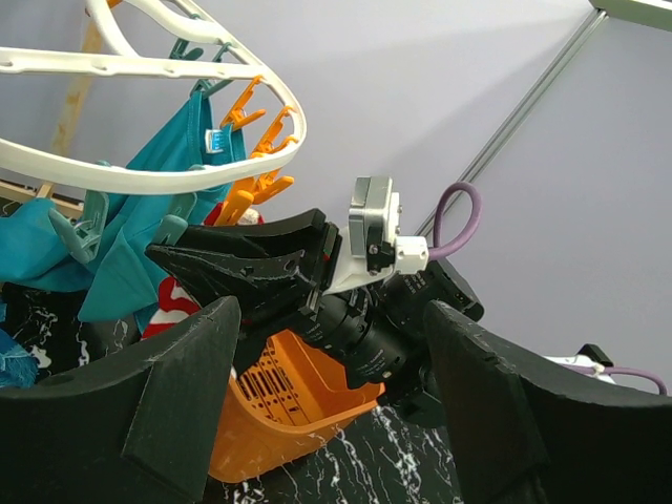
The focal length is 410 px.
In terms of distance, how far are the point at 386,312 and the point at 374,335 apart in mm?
20

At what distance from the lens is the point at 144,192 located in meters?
0.25

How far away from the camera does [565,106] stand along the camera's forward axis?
104.9cm

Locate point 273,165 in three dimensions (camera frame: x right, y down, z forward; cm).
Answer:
(-5.3, -7.5, 34.1)

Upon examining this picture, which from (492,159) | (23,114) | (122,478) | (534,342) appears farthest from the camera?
(492,159)

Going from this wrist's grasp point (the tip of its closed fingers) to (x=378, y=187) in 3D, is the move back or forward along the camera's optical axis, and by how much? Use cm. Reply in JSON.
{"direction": "forward", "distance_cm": 9.7}

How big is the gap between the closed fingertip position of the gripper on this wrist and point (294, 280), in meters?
0.11

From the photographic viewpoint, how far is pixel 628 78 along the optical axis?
946 millimetres

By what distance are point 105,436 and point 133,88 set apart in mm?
851

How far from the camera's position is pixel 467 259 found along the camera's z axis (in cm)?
116.7

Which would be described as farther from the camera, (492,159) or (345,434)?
(492,159)

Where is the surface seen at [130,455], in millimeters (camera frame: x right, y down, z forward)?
(-37, 36, 73)

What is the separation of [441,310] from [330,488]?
627mm

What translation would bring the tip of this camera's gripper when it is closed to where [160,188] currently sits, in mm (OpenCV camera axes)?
(-108, -61, 104)

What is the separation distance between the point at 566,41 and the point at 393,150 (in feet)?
1.73

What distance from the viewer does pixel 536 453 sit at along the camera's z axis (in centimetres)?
6.7

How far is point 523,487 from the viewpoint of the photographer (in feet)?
0.24

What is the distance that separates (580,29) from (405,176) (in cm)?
56.7

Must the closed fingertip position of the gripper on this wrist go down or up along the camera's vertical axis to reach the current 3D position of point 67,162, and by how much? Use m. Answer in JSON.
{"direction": "up", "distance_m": 0.069}

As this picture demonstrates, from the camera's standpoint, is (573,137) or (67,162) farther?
(573,137)

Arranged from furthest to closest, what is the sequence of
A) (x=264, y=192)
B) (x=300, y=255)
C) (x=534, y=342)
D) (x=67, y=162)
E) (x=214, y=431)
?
(x=534, y=342) > (x=264, y=192) > (x=300, y=255) > (x=67, y=162) > (x=214, y=431)

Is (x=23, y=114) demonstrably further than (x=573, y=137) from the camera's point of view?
No

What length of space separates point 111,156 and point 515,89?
1.00 metres

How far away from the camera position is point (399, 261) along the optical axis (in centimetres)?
25.2

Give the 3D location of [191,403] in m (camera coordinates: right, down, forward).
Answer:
(-0.037, 0.037, 0.102)

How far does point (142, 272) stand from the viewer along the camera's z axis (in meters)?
0.45

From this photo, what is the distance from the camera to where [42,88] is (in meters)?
0.71
